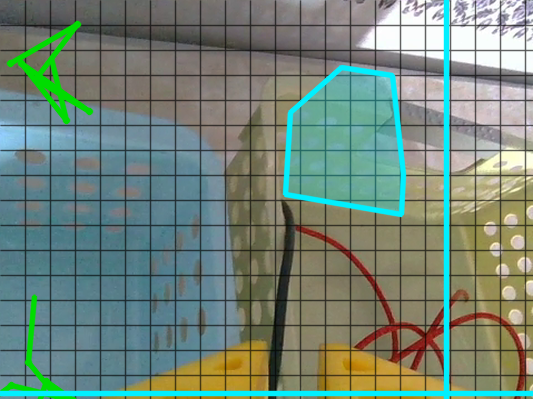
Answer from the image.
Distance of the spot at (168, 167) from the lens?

0.147m

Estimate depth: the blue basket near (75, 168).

0.141m

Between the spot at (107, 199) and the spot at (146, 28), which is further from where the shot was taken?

The spot at (146, 28)

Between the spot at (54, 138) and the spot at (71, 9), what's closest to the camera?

The spot at (54, 138)

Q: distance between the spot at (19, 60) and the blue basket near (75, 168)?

0.114m

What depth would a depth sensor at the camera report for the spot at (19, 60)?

0.219m

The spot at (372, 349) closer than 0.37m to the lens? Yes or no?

Yes

